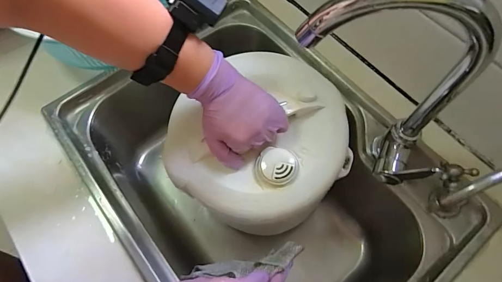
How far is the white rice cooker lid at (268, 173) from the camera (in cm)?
44.2
